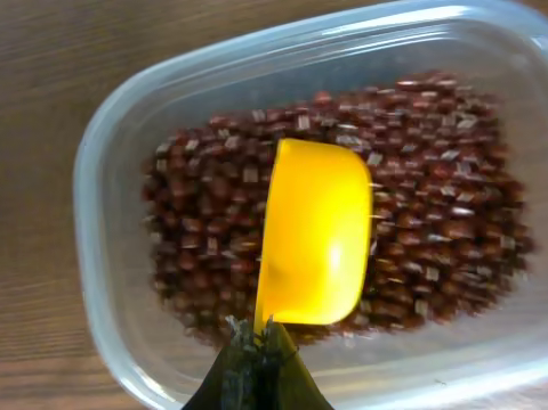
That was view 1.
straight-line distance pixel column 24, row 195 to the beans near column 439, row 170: 0.210 metres.
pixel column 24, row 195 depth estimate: 0.202 metres.
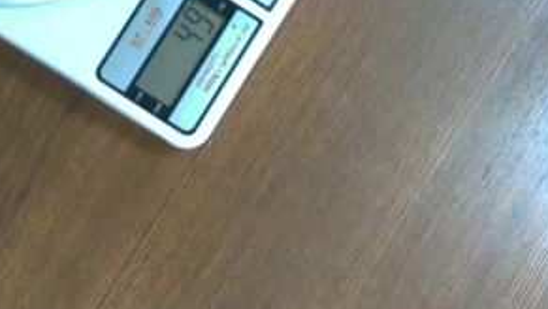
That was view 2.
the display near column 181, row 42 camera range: 0.296 metres.
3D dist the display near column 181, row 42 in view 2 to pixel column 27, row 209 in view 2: 0.113 metres.
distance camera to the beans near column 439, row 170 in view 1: 0.136 metres.
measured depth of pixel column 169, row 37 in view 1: 0.208 metres.
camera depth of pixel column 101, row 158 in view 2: 0.300 metres.
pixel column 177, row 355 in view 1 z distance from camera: 0.122 metres.
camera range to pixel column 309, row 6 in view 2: 0.329 metres.
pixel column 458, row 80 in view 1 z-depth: 0.134 metres.
